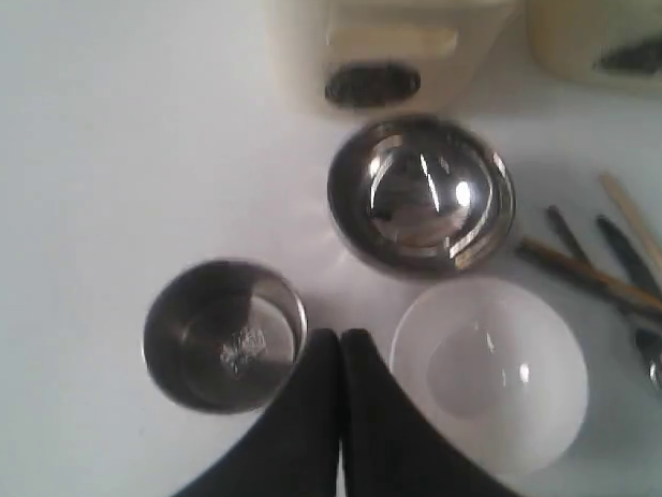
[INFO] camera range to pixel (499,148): 43cm
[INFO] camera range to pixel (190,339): 34cm
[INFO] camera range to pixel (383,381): 9cm
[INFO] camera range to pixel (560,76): 44cm
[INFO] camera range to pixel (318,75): 38cm
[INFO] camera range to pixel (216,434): 33cm
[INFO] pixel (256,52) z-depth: 45cm
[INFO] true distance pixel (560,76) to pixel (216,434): 39cm
